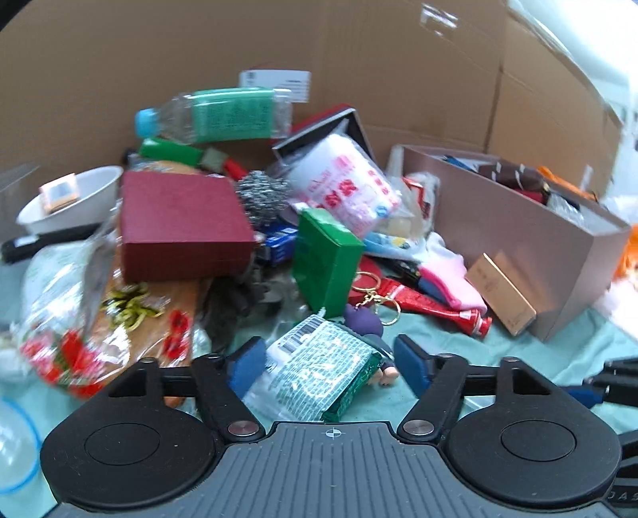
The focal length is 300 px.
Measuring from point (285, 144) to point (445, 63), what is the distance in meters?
0.294

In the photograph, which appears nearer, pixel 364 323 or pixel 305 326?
pixel 305 326

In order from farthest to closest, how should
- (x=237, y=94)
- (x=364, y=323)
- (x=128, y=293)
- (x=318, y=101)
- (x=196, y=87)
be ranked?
(x=318, y=101) → (x=196, y=87) → (x=237, y=94) → (x=364, y=323) → (x=128, y=293)

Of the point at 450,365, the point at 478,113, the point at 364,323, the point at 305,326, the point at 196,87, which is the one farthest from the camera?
the point at 478,113

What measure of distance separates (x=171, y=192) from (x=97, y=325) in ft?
0.305

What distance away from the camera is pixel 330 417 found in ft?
0.482

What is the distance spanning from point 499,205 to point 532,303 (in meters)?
0.103

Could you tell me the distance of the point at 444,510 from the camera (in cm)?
3.6

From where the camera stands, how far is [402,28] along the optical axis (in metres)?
0.295

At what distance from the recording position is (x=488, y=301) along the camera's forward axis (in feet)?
0.834

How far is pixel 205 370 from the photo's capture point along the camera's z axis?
8.9 centimetres

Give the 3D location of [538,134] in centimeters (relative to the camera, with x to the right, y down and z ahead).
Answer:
(46.8, -30.6, 49.9)

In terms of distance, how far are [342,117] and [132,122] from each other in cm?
23.5

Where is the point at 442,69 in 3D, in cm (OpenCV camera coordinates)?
(16.8, -30.3, 35.2)

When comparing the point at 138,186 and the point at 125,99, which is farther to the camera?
the point at 125,99

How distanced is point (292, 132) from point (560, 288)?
31.3 cm

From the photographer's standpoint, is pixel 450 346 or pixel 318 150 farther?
pixel 318 150

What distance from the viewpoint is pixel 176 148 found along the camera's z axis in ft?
0.782

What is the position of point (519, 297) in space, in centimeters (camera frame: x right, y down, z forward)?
(17.2, 2.5, 23.3)

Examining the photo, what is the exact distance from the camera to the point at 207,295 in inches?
7.24

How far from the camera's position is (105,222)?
166mm

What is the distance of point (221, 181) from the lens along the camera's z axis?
199 mm

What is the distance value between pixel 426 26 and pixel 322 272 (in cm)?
39.1
